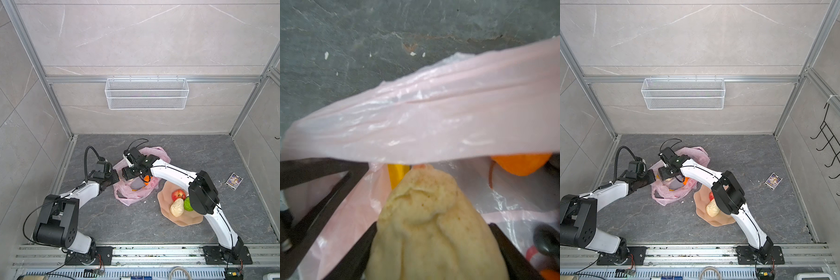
Figure out the distance from the fingertips to the beige lumpy fruit at (434,230).
A) 3.2 cm B) 6.3 cm
A

